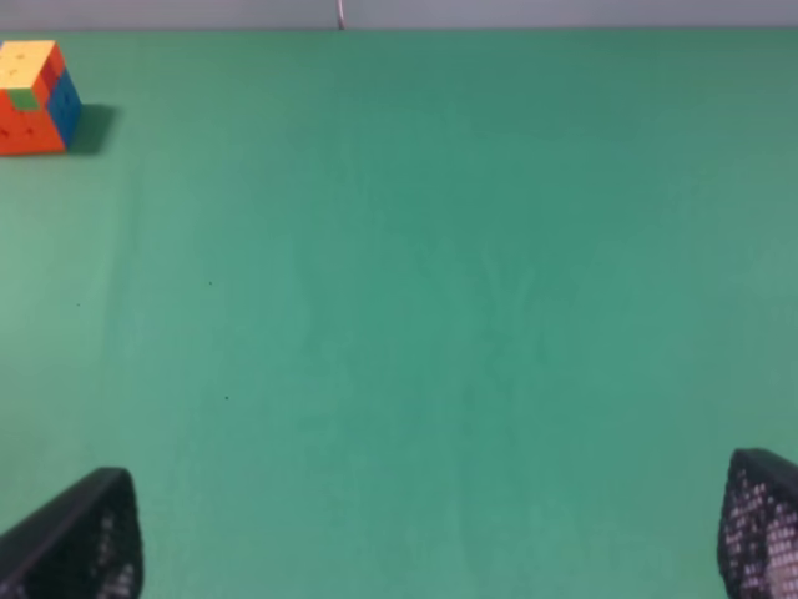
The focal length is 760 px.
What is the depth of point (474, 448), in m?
0.403
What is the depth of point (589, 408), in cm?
41.9
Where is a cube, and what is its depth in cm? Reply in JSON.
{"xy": [40, 102], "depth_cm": 52.3}
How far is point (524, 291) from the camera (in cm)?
47.5
